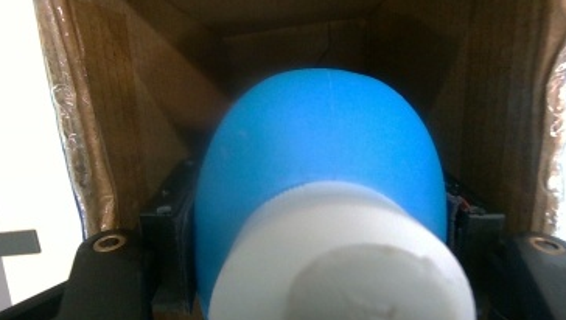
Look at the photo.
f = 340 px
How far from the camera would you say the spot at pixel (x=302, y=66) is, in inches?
8.8 inches

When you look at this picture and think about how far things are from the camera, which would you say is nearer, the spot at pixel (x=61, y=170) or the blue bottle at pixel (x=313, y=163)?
the blue bottle at pixel (x=313, y=163)

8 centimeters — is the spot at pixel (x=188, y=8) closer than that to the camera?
no

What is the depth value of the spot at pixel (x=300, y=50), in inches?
8.7 inches

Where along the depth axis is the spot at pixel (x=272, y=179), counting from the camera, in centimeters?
6.7 centimeters

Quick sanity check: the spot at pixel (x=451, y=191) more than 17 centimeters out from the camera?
no

